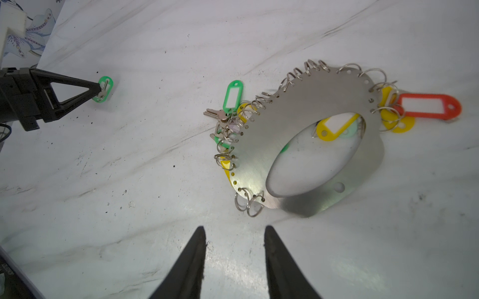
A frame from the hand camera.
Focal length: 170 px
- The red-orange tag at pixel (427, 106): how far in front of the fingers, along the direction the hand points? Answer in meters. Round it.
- Approx. 0.09 m.
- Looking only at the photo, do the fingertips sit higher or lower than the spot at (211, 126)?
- In the photo, the fingertips appear lower than the spot at (211, 126).
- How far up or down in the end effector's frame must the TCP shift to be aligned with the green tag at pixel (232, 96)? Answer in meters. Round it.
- For the arm to point straight at the green tag at pixel (232, 96), its up/down shift in the gripper's own frame is 0.04 m up.
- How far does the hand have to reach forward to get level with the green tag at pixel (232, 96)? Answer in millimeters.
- It's 167 mm.
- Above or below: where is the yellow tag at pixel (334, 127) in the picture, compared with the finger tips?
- In the picture, the yellow tag at pixel (334, 127) is above the finger tips.
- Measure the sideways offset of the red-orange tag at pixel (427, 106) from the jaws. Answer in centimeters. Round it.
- It comes to 18 cm right.
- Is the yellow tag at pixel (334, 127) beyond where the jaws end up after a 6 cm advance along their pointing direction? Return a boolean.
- True
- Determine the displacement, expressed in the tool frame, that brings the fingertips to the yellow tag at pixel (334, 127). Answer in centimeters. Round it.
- Move 11 cm right, 2 cm up and 10 cm forward.
